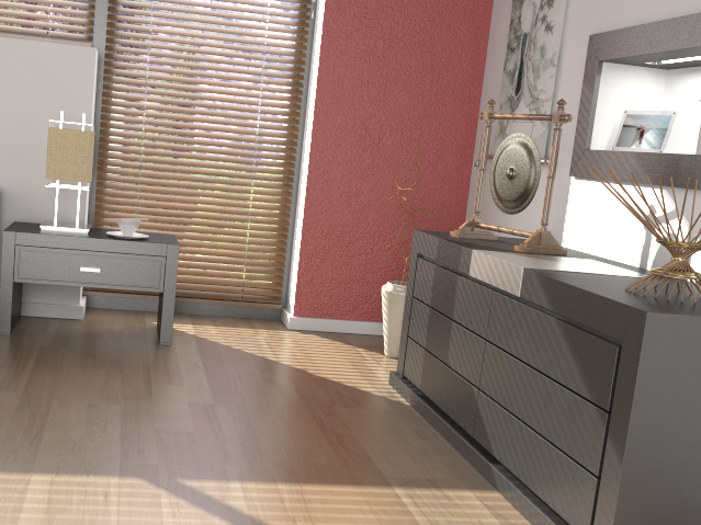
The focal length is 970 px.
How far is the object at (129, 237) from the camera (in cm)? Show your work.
Endpoints: (106, 234), (149, 236)
Real size ≈ 17.9 cm
Size in pixels = √((149 − 106)² + (236 − 234)²) = 43 px
Distance from the camera = focal length × real size ÷ size in pixels = 970 × 17.9 ÷ 43 = 403.8 cm
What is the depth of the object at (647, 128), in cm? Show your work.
Endpoints: (612, 148), (675, 113)
Real size ≈ 25.1 cm
Size in pixels = √((675 − 612)² + (148 − 113)²) = 72 px
Distance from the camera = focal length × real size ÷ size in pixels = 970 × 25.1 ÷ 72 = 338.2 cm
